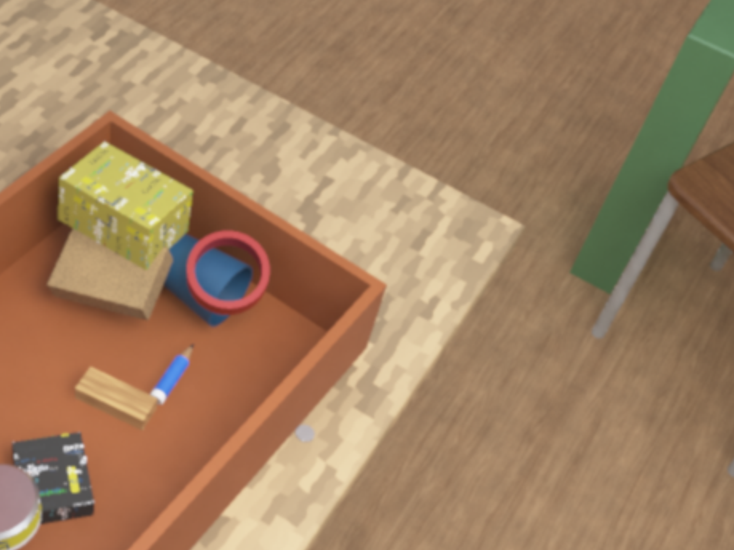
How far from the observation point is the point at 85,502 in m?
1.20

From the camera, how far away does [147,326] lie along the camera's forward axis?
1386 millimetres

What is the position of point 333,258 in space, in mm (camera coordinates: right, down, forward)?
(-38, -19, 1351)

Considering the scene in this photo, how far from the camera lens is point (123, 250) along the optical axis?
132.8cm

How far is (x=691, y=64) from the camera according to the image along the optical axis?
87.77 inches

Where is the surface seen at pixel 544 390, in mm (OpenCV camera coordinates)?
(352, 231, 2483)

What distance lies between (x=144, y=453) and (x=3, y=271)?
29.3cm

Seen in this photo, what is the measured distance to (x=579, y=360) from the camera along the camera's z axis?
2.55m

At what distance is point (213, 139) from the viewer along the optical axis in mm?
1603

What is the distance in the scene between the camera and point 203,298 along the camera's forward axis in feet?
4.34

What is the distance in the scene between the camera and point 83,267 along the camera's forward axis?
52.67 inches

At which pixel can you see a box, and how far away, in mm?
(123,205), 1299 mm

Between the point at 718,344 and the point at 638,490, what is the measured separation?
44.3cm
